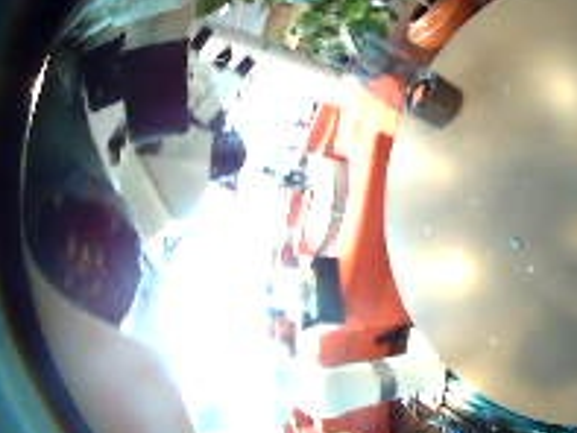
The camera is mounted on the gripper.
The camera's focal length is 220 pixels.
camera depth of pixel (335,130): 3.087 m
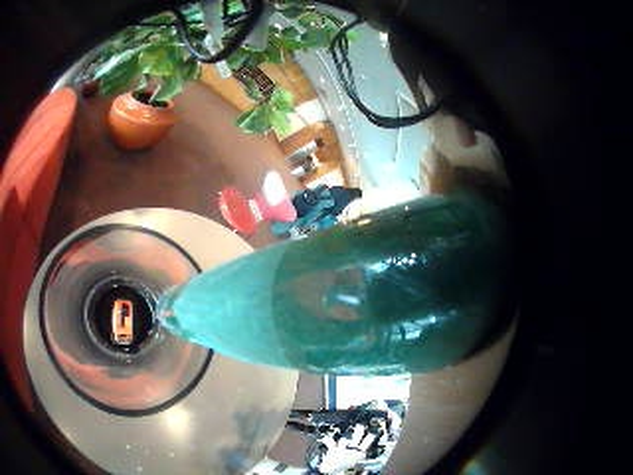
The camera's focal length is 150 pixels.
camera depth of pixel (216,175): 1.757 m
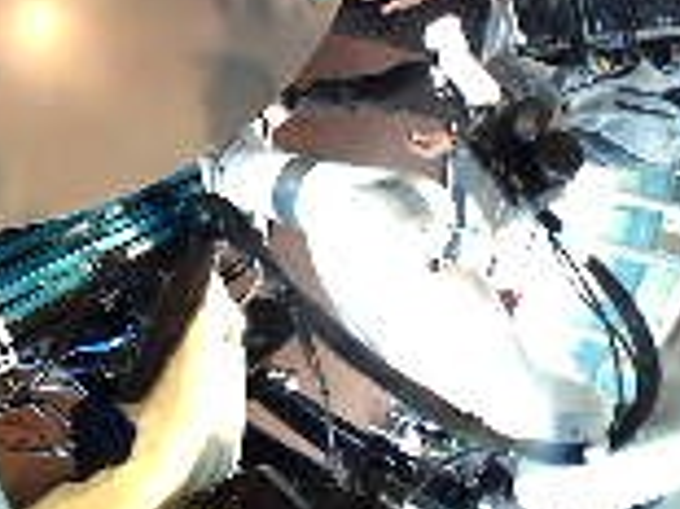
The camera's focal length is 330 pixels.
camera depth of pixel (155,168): 0.307 m
